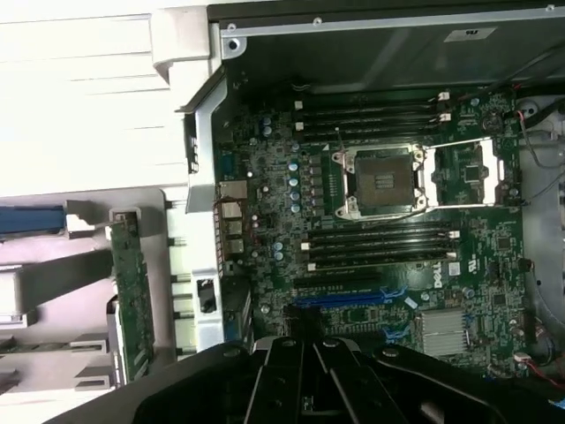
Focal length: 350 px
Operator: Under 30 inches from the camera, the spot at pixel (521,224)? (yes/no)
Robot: Yes.
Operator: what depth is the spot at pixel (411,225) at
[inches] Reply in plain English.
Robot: I'd estimate 13.9 inches.
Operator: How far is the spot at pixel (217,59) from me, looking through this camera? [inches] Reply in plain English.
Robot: Depth: 8.0 inches.
